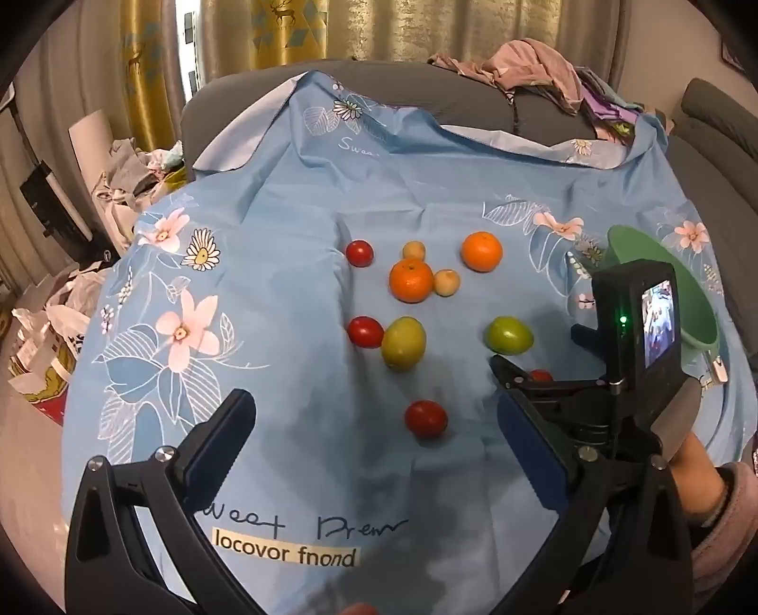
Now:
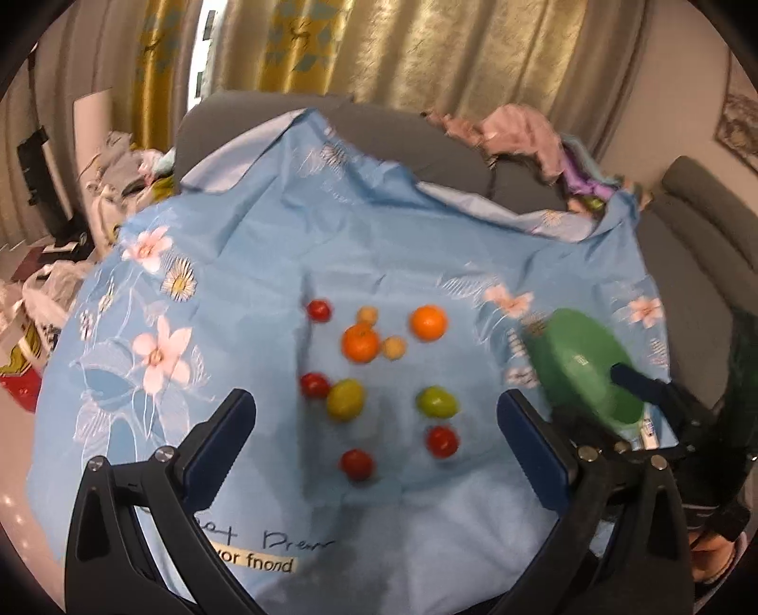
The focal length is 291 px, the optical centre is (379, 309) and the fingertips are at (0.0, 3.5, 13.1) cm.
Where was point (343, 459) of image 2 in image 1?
[407, 414]
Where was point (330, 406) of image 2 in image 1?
[385, 354]
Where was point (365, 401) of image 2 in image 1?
[426, 342]
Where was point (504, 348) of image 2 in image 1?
[566, 274]
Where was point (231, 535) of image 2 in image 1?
[278, 526]
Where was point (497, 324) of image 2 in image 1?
[554, 249]
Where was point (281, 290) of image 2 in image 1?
[312, 238]
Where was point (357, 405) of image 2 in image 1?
[417, 348]
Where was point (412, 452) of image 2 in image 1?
[490, 395]
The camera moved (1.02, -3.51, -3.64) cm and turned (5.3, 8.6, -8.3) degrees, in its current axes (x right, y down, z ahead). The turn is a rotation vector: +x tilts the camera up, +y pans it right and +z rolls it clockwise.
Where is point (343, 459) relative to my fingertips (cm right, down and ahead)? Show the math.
Match in image 1: (407, 414)
Lens distortion: too large to triangulate
Estimated depth ≈ 20.5 cm
Right of the camera ≈ -2.9 cm
Down from the camera ≈ 11.8 cm
From the fingertips = (right, down, depth) - fingertips = (-2.9, 11.8, 20.5) - (0.0, 3.5, 13.1) = (-2.9, 8.3, 7.4) cm
Between the fingers? no
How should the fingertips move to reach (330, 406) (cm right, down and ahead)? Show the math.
Match in image 1: (385, 354)
Lens distortion: too large to triangulate
Estimated depth ≈ 23.7 cm
Right of the camera ≈ -4.2 cm
Down from the camera ≈ 8.4 cm
From the fingertips = (right, down, depth) - fingertips = (-4.2, 8.4, 23.7) - (0.0, 3.5, 13.1) = (-4.2, 4.9, 10.6) cm
Between the fingers? no
